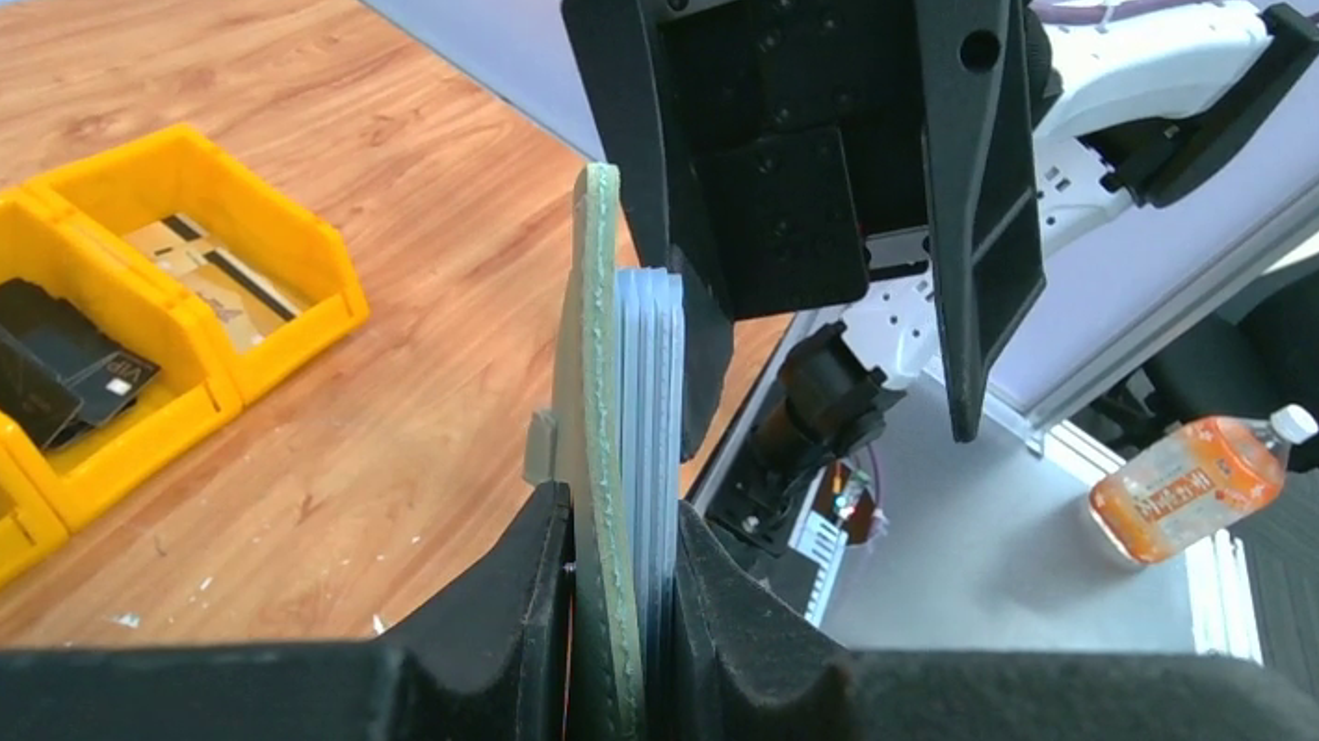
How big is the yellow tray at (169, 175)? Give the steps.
Real size ≈ 18.7 cm
Edges: (117, 147), (321, 348)
Size in pixels = √((321 − 117)² + (348 − 147)²) = 286 px
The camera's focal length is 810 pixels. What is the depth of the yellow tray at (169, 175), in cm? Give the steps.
Depth = focal length × real size / size in pixels = 810 × 18.7 / 286 = 53.0 cm
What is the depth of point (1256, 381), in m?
2.21
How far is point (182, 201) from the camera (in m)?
0.59
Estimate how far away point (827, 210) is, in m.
0.22
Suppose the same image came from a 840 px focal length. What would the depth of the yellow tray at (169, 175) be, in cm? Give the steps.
Depth = focal length × real size / size in pixels = 840 × 18.7 / 286 = 54.9 cm
